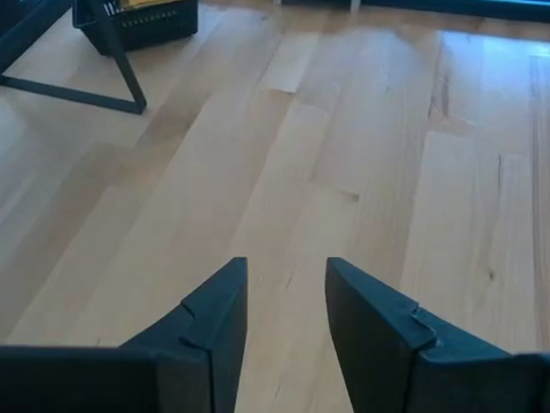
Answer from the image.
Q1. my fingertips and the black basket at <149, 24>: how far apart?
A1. ~0.44m

